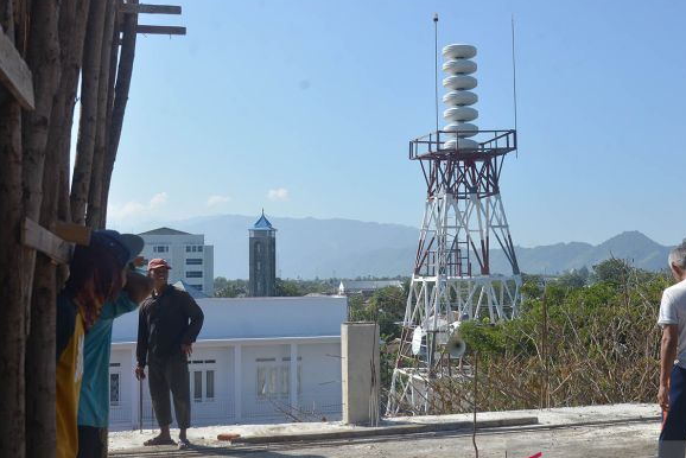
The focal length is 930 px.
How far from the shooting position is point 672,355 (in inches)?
224

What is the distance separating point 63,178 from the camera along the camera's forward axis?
5038 mm

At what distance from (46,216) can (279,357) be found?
21266mm

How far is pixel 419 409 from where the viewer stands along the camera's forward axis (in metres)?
14.6

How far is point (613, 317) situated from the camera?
14021 mm

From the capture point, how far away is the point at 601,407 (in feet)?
34.7

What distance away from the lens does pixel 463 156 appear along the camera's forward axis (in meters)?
35.8

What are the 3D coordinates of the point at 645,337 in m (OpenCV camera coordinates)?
(4.42, 1.59, 13.49)

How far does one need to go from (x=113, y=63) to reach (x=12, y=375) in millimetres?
3818

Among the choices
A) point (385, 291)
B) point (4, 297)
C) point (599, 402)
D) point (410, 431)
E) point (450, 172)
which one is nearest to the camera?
point (4, 297)

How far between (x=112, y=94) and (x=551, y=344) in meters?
9.26

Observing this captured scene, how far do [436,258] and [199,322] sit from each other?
27860mm

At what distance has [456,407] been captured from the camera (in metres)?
13.8

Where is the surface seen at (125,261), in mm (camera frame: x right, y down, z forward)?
(-1166, 174, 5022)

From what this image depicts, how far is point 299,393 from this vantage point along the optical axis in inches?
1003

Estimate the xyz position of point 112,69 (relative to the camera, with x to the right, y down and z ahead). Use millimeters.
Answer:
(-1790, -1240, 7241)

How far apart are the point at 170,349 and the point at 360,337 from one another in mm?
1891

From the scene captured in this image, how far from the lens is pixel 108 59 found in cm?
653

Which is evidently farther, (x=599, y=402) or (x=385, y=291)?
(x=385, y=291)

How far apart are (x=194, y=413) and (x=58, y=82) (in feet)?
66.9

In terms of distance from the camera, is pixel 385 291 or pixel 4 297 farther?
pixel 385 291

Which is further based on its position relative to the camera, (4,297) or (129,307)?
(129,307)

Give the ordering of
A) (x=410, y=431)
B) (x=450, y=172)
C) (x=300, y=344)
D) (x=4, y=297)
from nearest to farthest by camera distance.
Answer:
(x=4, y=297) < (x=410, y=431) < (x=300, y=344) < (x=450, y=172)
